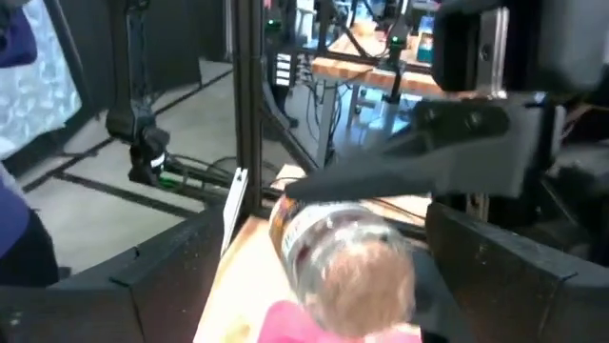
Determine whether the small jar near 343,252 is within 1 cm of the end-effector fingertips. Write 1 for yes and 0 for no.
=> 0
